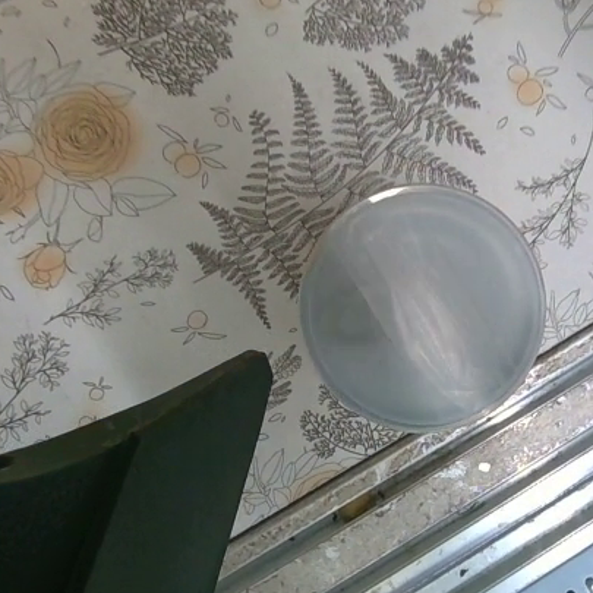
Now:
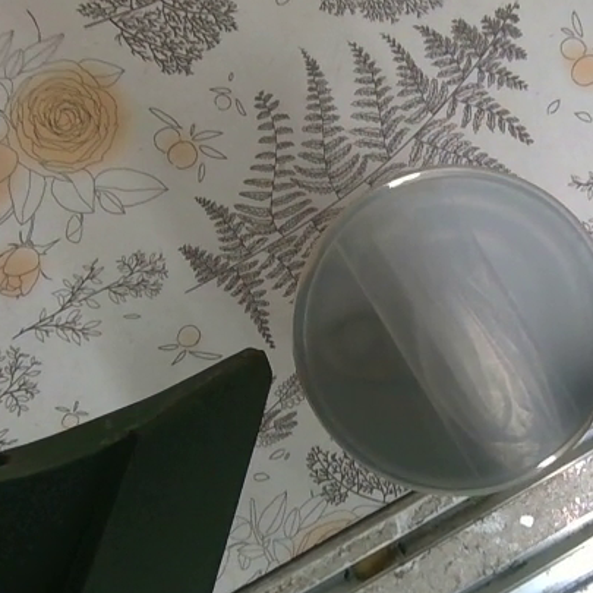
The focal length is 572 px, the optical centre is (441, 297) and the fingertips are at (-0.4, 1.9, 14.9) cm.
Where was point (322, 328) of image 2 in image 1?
[322, 309]
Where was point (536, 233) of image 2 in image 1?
[482, 235]
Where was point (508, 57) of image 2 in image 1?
[464, 81]
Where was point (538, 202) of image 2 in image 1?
[485, 212]
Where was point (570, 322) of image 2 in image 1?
[509, 303]
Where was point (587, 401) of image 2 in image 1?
[521, 360]
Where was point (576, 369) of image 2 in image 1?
[514, 337]
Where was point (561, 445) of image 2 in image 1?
[503, 394]
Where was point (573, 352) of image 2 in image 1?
[511, 325]
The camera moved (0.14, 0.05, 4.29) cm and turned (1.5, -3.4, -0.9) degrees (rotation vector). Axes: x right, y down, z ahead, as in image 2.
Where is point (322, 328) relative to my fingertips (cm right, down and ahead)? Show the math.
Same point in image 1: (322, 309)
Lens distortion: small
With the camera's turn undone = (322, 309) rotated by (-1.5, 3.4, 0.9) degrees = (357, 322)
Shift in x = 357 - 322 = 35 px
Pixels from centre = 357 - 441 = -84 px
Depth = (focal length * move right - pixels from centre * move ahead) / shift = (572 * 0.14 - (-84) * 4.29) / 35 = (80.08 - (-360.36)) / 35 = 440.44 / 35 = 12.6 cm
Right of the camera = (x - centre x) * depth / focal length = (322 - 441) * 12.6 / 572 = -2.6 cm
Down from the camera = (y - centre y) * depth / focal length = (328 - 297) * 12.6 / 572 = 0.7 cm
From the fingertips = (right, down, depth) - fingertips = (-2.6, 0.7, 12.6) - (-0.4, 1.9, 14.9) = (-2.2, -1.2, -2.3) cm
Would closing now pinch that exact spot? no
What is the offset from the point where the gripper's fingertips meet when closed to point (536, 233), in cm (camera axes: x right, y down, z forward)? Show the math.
Same point in image 1: (482, 235)
Lens distortion: small
With the camera's turn undone = (482, 235) rotated by (-1.5, 3.4, 0.9) degrees = (517, 251)
Shift in x = 517 - 536 = -19 px
Pixels from centre = 517 - 441 = 76 px
Depth = (focal length * move right - pixels from centre * move ahead) / shift = (572 * 0.14 - 76 * 4.29) / (-19) = (80.08 - 326.04) / (-19) = -245.96 / (-19) = 12.9 cm
Right of the camera = (x - centre x) * depth / focal length = (536 - 441) * 12.9 / 572 = 2.1 cm
Down from the camera = (y - centre y) * depth / focal length = (233 - 297) * 12.9 / 572 = -1.4 cm
From the fingertips = (right, down, depth) - fingertips = (2.1, -1.4, 12.9) - (-0.4, 1.9, 14.9) = (2.5, -3.3, -2.0) cm
Would closing now pinch that exact spot? no
